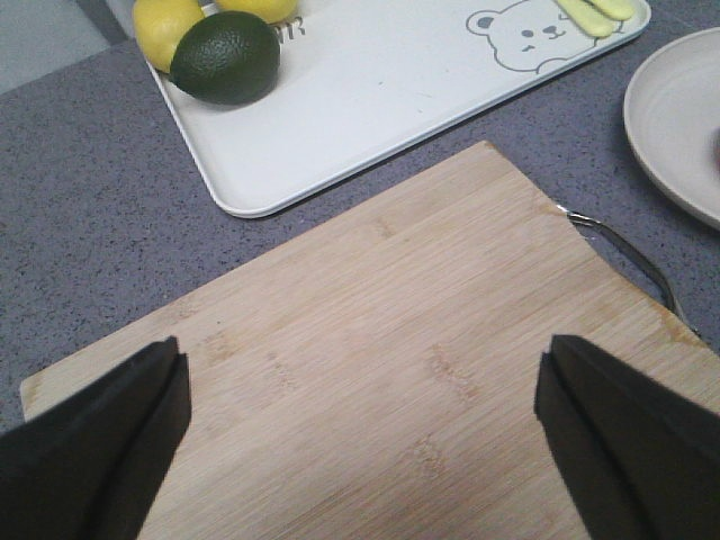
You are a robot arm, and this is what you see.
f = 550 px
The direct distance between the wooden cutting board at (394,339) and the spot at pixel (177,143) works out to twenty-six centimetres.
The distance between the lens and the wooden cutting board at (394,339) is thirty-one centimetres.
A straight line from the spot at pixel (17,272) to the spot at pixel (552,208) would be thirty-six centimetres long.
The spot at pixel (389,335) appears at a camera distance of thirty-one centimetres.
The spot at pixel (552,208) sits thirty-four centimetres from the camera.
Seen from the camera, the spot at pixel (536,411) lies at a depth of twelve centimetres.
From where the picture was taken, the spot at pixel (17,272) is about thirty-nine centimetres away.
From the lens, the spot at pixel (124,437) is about nine centimetres away.
